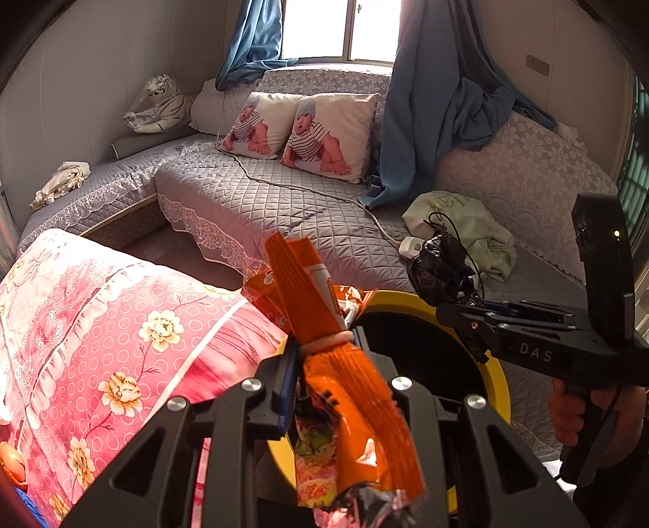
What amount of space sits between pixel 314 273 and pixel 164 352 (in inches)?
6.91

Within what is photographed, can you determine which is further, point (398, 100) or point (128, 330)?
point (398, 100)

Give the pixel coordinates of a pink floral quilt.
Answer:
[101,324]

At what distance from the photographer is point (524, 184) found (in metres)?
0.63

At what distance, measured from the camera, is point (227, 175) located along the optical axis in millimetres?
836

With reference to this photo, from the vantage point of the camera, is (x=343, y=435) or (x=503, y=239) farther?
(x=503, y=239)

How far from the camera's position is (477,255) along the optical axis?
0.52m

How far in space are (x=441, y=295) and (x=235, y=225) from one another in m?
0.62

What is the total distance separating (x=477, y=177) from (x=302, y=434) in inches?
37.40

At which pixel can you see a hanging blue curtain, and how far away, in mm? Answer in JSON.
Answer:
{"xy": [425, 122], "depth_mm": 730}

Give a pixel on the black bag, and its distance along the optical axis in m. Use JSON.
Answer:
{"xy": [439, 267], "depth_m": 0.171}

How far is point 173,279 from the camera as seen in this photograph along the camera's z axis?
0.899 ft

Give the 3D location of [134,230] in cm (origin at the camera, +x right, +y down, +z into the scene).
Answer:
(-107.1, -25.7, 108.4)

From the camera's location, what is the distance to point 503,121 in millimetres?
606

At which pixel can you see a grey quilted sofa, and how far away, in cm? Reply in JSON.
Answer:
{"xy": [283, 211], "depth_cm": 65.2}

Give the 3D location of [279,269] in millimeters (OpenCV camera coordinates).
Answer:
(-21, -3, 112)

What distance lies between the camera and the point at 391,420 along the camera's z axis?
6.6 cm

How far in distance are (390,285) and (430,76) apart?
33.95 inches

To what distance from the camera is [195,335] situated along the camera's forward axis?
21.5 cm

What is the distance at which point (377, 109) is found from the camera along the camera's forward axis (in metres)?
0.80

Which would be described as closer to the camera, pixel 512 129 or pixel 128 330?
pixel 128 330
